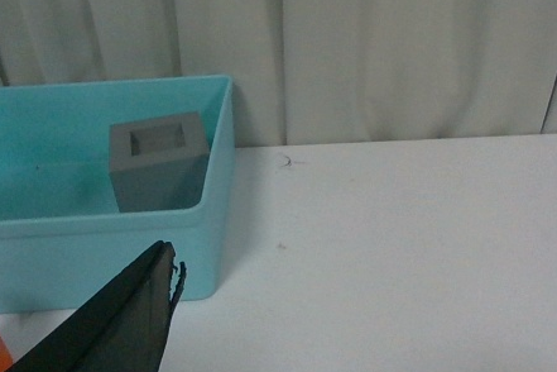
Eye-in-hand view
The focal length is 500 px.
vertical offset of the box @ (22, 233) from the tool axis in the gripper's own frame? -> Down: 17.0 cm.
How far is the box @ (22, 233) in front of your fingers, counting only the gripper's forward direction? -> 19.5 cm.
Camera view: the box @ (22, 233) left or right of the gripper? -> Left.
